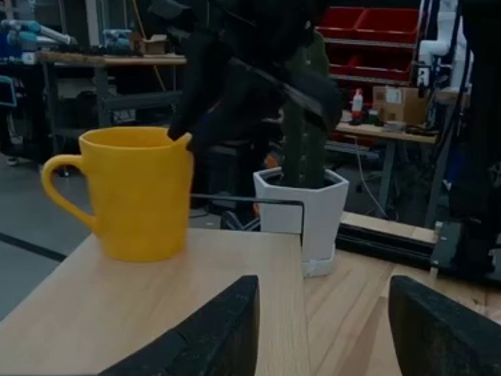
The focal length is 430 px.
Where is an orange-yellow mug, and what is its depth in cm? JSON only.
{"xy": [136, 166], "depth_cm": 31.7}
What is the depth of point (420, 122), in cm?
282.4
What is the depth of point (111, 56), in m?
3.491
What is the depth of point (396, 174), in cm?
334.4
